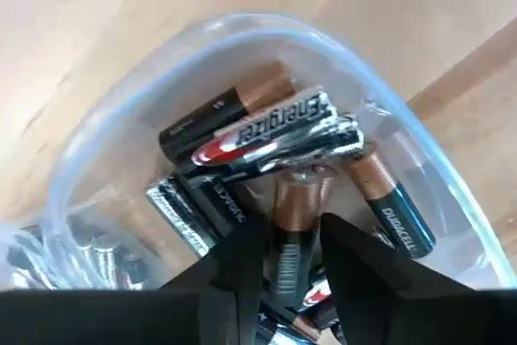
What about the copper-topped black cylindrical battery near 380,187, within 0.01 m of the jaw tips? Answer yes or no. No.
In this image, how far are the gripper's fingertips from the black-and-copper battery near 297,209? It measures 1.1 cm.
